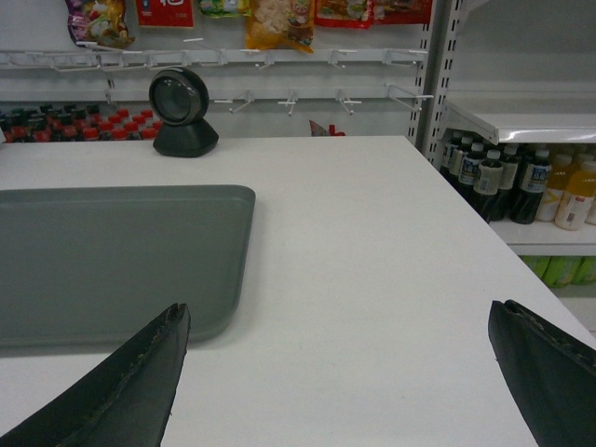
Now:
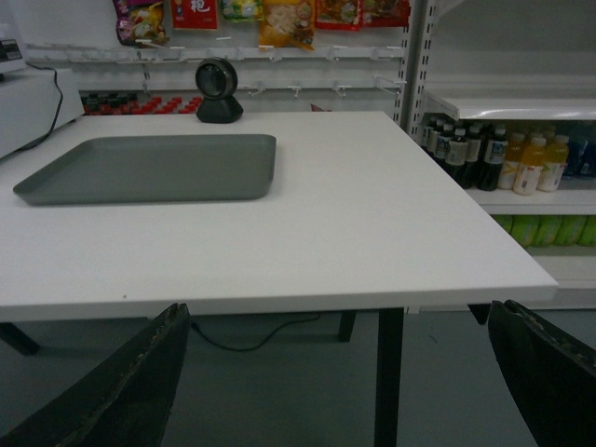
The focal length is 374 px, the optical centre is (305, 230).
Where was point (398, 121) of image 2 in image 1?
[413, 137]
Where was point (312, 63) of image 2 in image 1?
[311, 69]
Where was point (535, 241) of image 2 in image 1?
[576, 279]
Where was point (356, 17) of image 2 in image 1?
[365, 11]
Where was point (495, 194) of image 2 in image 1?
[533, 228]
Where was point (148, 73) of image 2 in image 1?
[112, 80]
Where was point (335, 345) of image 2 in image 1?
hidden
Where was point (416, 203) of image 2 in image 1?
hidden
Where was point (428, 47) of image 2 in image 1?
[453, 49]
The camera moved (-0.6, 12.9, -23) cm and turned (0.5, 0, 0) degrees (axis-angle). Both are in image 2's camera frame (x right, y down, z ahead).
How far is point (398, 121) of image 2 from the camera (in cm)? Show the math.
Same point in image 1: (413, 137)
Lens distortion: small
Corrected for the turn = (413, 137) rotated by (-0.5, 0, 0) degrees = (413, 140)
Parallax in y = 140 - 121 = 19 px
Pixels from centre = 140 - 230 = -90 px
Depth = (focal length * move down - pixels from centre * move ahead) / parallax = (374 * 12.9 - (-90) * (-23)) / 19 = (4824.6 - 2070) / 19 = 2754.6 / 19 = 145.0 cm
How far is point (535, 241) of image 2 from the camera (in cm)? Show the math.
Same point in image 1: (576, 279)
Lens distortion: small
Corrected for the turn = (576, 279) rotated by (-0.5, 0, 0) degrees = (576, 282)
Parallax in x = 576 - 535 = 41 px
Pixels from centre = 576 - 305 = 271 px
Depth = (focal length * move right - pixels from centre * move ahead) / parallax = (374 * (-0.6) - 271 * (-23)) / 41 = (-224.4 - (-6233)) / 41 = 6008.6 / 41 = 146.6 cm
